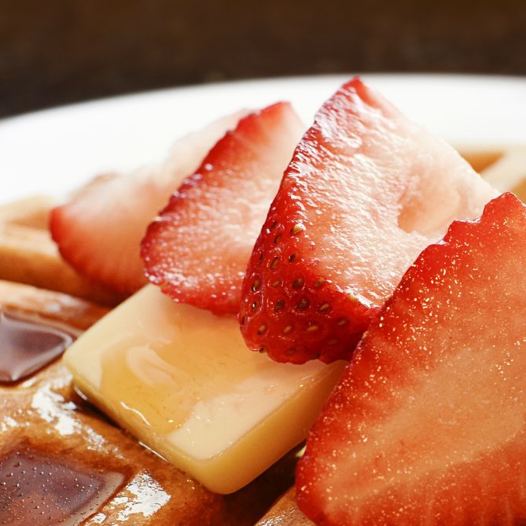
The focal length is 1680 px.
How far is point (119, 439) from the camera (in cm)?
22.8
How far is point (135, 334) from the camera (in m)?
0.231
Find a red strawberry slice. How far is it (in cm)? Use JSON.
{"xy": [482, 400], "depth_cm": 20.2}
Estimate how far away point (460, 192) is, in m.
0.225
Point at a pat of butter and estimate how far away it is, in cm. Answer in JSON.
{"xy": [198, 387], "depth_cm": 22.2}
